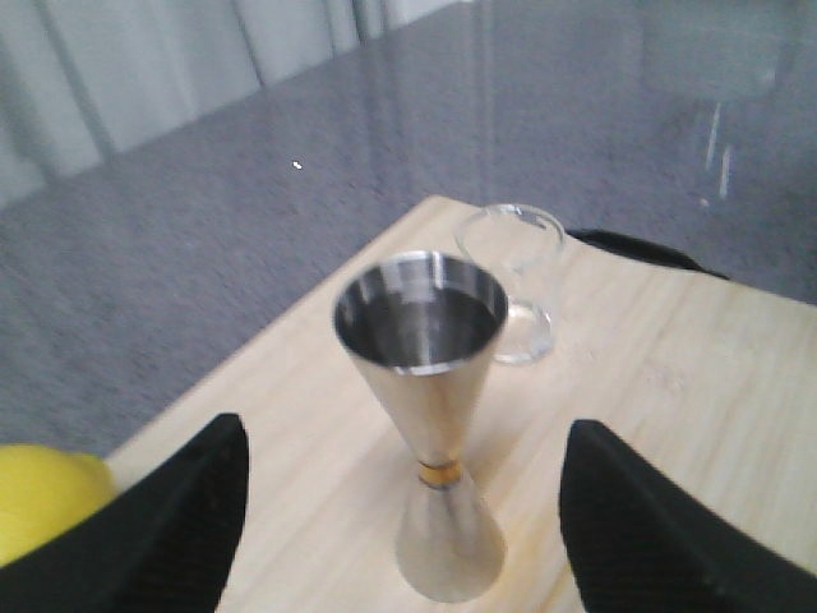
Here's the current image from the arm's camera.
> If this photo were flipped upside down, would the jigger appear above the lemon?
No
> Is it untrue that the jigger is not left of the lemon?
No
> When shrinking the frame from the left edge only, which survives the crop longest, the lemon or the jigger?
The jigger
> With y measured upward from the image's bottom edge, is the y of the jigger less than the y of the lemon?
No
